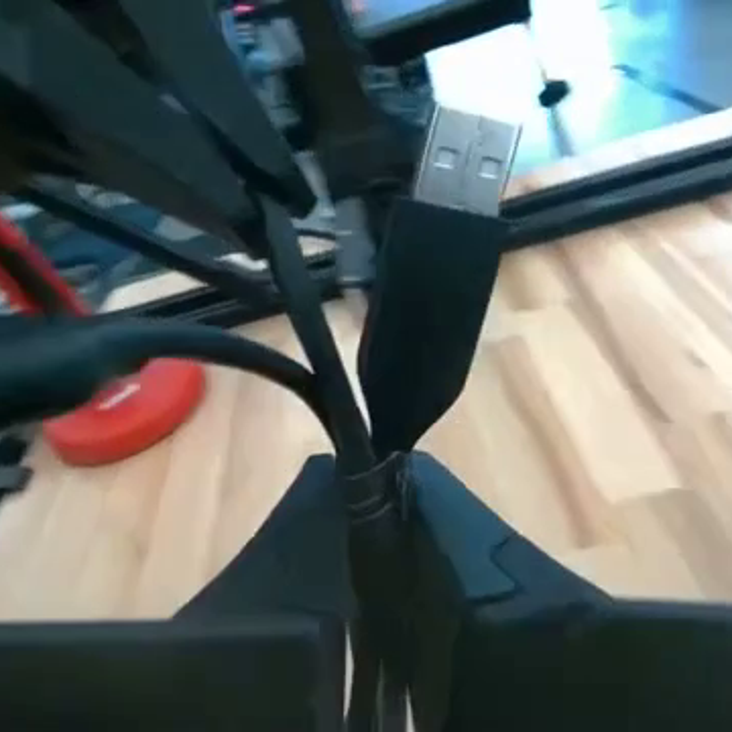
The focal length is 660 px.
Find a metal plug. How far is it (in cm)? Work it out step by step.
Location: (468, 149)
Edge pixels: (455, 207), (478, 115)
Apparent size = sqrt((478 - 455)^2 + (207 - 115)^2) = 95 px
Physical size: about 1.5 cm
Distance = focal length * physical size / apparent size = 660 * 1.5 / 95 = 10.4 cm
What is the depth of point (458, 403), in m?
0.454
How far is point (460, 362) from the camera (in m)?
0.103
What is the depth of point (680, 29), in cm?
373.6
